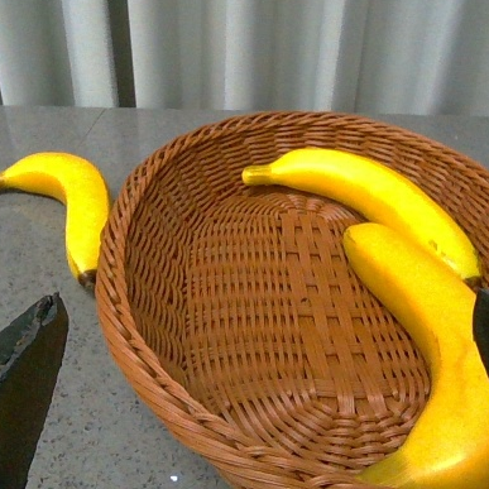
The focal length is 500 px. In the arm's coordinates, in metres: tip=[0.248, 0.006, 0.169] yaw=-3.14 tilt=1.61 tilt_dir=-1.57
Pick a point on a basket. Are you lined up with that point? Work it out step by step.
Basket: pixel (243, 327)
Going straight down, the gripper lands: below the picture
Gap right in the picture ≈ 0.005 m
Gap up in the picture ≈ 0.146 m
Picture right, in the arm's axes = (cos(yaw), sin(yaw)) = (cos(-3.14), sin(-3.14)) = (-1.000, -0.002)
Picture up, in the arm's axes = (-sin(yaw), cos(yaw)) = (0.002, -1.000)
Move = gap right × picture right + gap up × picture up = 0.005 × (-1.000, -0.002) + 0.146 × (0.002, -1.000) = (-0.005, -0.146) m
New position = tip + move = (0.248, 0.006) + (-0.005, -0.146) = (0.243, -0.140) m
Length of the move = √((-0.005)² + (-0.146)²) = 0.146 m
Lined up (within 0.02 m)? 0.146 ≥ 0.02, so no
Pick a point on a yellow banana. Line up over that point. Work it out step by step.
Yellow banana: pixel (355, 180)
Going straight down, the gripper lands: below the picture
Gap right in the picture ≈ 0.097 m
Gap up in the picture ≈ 0.268 m
Picture right, in the arm's axes = (cos(yaw), sin(yaw)) = (cos(-3.14), sin(-3.14)) = (-1.000, -0.002)
Picture up, in the arm's axes = (-sin(yaw), cos(yaw)) = (0.002, -1.000)
Move = gap right × picture right + gap up × picture up = 0.097 × (-1.000, -0.002) + 0.268 × (0.002, -1.000) = (-0.096, -0.268) m
New position = tip + move = (0.248, 0.006) + (-0.096, -0.268) = (0.152, -0.262) m
Length of the move = √((-0.096)² + (-0.268)²) = 0.285 m
Lined up before the move (within 0.02 m)? 0.285 ≥ 0.02, so no
